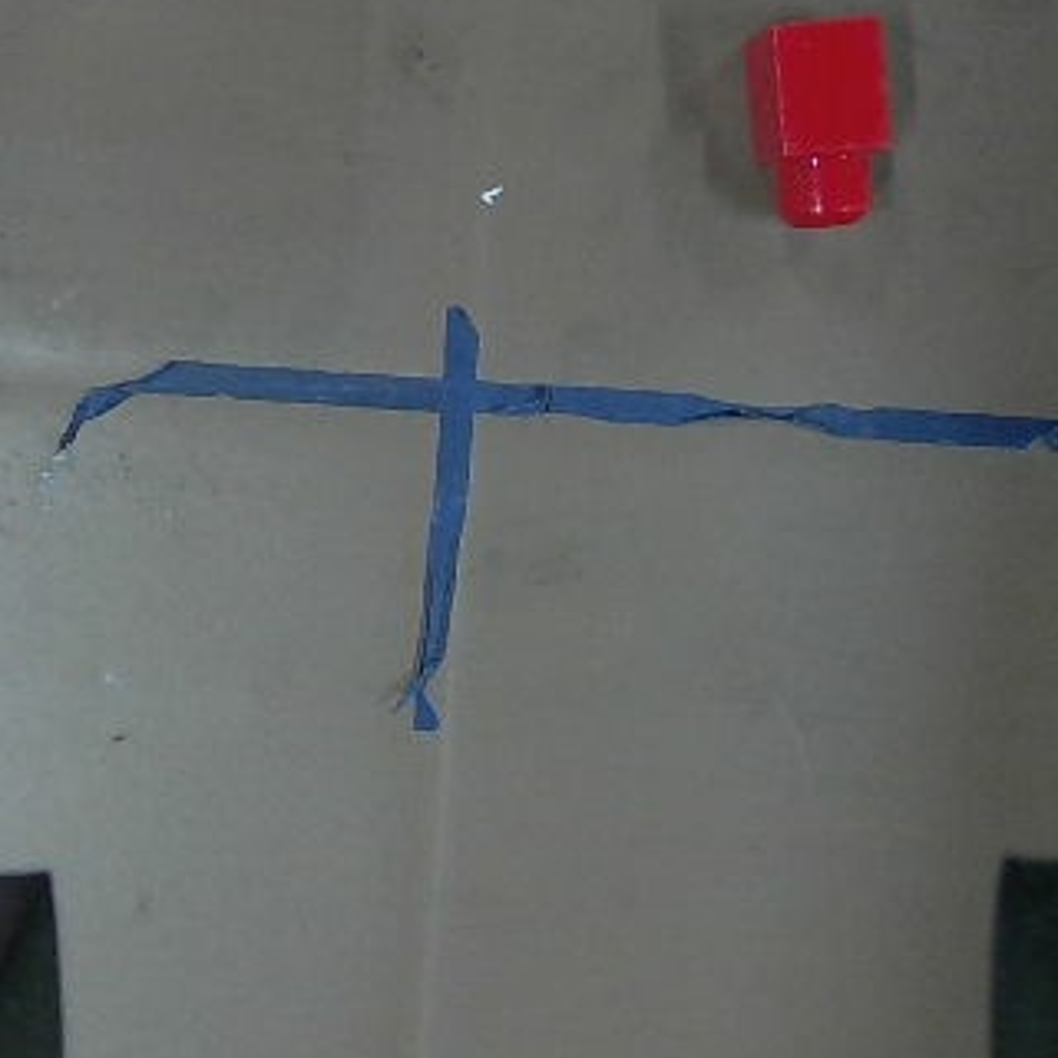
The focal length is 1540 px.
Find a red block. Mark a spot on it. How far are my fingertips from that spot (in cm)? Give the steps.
Where the fingertips would meet: at (516, 900), depth ≈ 16.0 cm
Red block: at (818, 74), depth ≈ 42.4 cm
Forward = object depth - fingertip depth = 42.4 - 16.0 = 26.4 cm
Right of the fingertips ≈ 10.2 cm
Down from the fingertips ≈ -13.3 cm
Distance = sqrt(forward^2 + right^2 + down^2) = sqrt(26.4^2 + 10.2^2 + (-13.3)^2) = 31.3 cm
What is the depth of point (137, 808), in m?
0.46
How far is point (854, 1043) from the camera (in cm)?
47.4
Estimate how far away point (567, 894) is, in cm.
46.9
